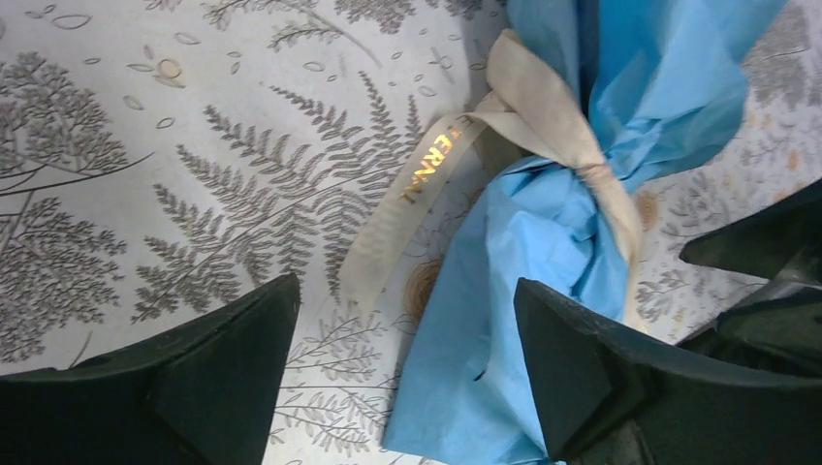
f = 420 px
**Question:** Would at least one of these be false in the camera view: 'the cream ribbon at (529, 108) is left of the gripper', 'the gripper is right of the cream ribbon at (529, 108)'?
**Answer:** yes

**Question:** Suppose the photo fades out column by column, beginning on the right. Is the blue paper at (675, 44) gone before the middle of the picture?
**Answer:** yes

